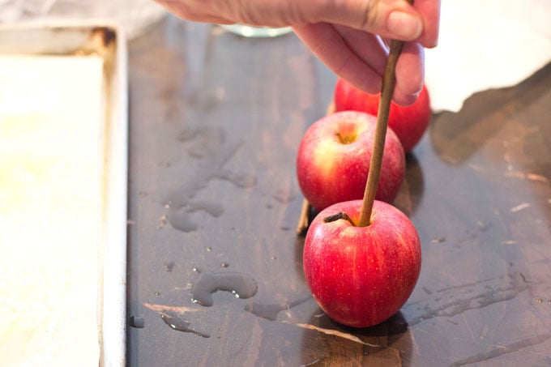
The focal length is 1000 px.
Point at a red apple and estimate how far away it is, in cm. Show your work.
Position in the image: (361, 263)
Edges: (343, 323), (381, 202)
Size in the image = √((381 − 343)² + (323 − 202)²) = 127 px
True size ≈ 7.2 cm
Distance = focal length × true size ÷ size in the image = 1000 × 7.2 ÷ 127 = 56.7 cm
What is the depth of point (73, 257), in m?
0.630
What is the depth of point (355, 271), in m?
0.557
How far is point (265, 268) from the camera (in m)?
0.634
